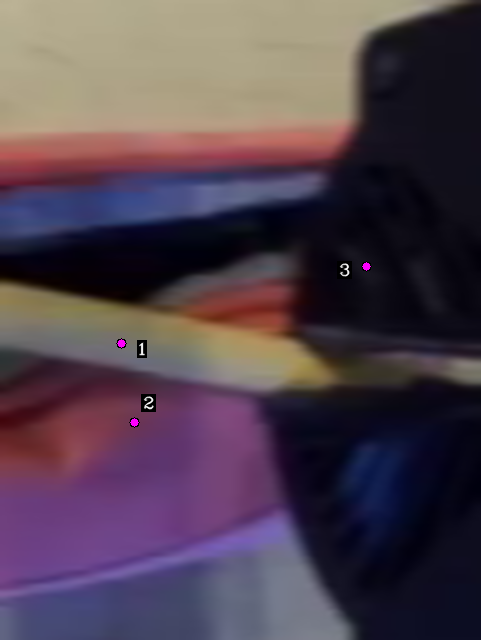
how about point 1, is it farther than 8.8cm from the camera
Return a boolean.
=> true
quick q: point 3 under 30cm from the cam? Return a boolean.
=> true
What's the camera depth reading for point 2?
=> approximately 21.4cm
